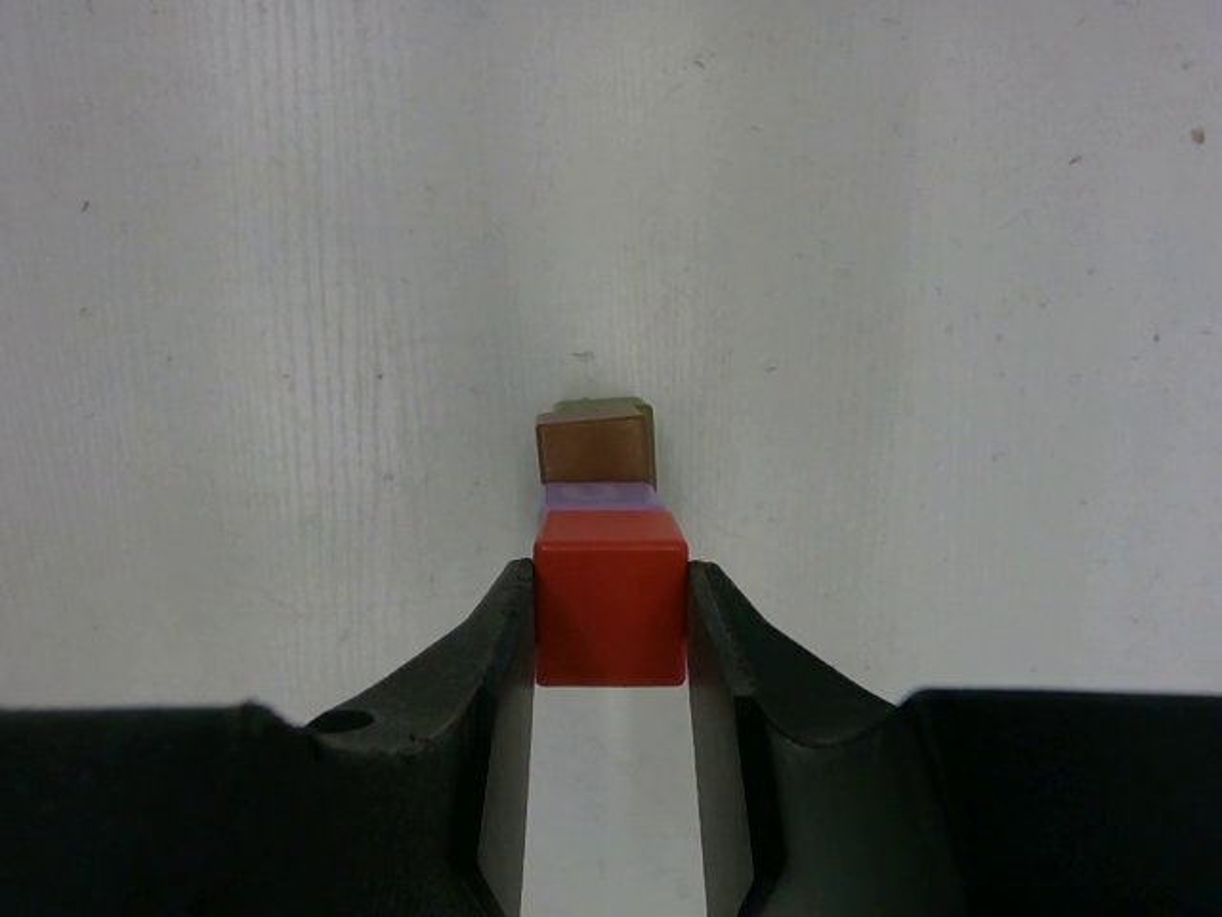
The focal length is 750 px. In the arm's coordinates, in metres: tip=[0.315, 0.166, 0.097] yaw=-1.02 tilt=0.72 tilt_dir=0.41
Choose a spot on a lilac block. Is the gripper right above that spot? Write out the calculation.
Lilac block: pixel (617, 495)
Going straight down, the gripper lands at: (619, 560)
Gap right in the image ≈ 0.005 m
Gap up in the image ≈ 0.005 m
Image right, in the arm's axes = (cos(yaw), sin(yaw)) = (cos(-1.02), sin(-1.02)) = (0.523, -0.852)
Image up, in the arm's axes = (-sin(yaw), cos(yaw)) = (0.852, 0.523)
Move = gap right × image right + gap up × image up = 0.005 × (0.523, -0.852) + 0.005 × (0.852, 0.523) = (0.007, -0.002) m
New position = tip + move = (0.315, 0.166) + (0.007, -0.002) = (0.322, 0.164) m
Length of the move = √(0.007² + (-0.002)²) = 0.007 m
Lined up (within 0.02 m)? 0.007 < 0.02, so yes
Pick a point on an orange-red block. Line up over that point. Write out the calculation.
Orange-red block: pixel (608, 568)
Going straight down, the gripper lands at: (619, 560)
Gap right in the image ≈ -0.002 m
Gap up in the image ≈ 0.000 m
Image right, in the arm's axes = (cos(yaw), sin(yaw)) = (cos(-1.02), sin(-1.02)) = (0.523, -0.852)
Image up, in the arm's axes = (-sin(yaw), cos(yaw)) = (0.852, 0.523)
Move = gap right × image right + gap up × image up = -0.002 × (0.523, -0.852) + 0.000 × (0.852, 0.523) = (-0.001, 0.002) m
New position = tip + move = (0.315, 0.166) + (-0.001, 0.002) = (0.314, 0.168) m
Length of the move = √((-0.001)² + 0.002²) = 0.002 m
Lined up before the move (within 0.02 m)? 0.002 < 0.02, so yes
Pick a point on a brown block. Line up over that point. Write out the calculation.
Brown block: pixel (592, 440)
Going straight down, the gripper lands at: (619, 560)
Gap right in the image ≈ 0.000 m
Gap up in the image ≈ 0.017 m
Image right, in the arm's axes = (cos(yaw), sin(yaw)) = (cos(-1.02), sin(-1.02)) = (0.523, -0.852)
Image up, in the arm's axes = (-sin(yaw), cos(yaw)) = (0.852, 0.523)
Move = gap right × image right + gap up × image up = 0.000 × (0.523, -0.852) + 0.017 × (0.852, 0.523) = (0.014, 0.009) m
New position = tip + move = (0.315, 0.166) + (0.014, 0.009) = (0.329, 0.175) m
Length of the move = √(0.014² + 0.009²) = 0.017 m
Lined up before the move (within 0.02 m)? 0.017 < 0.02, so yes
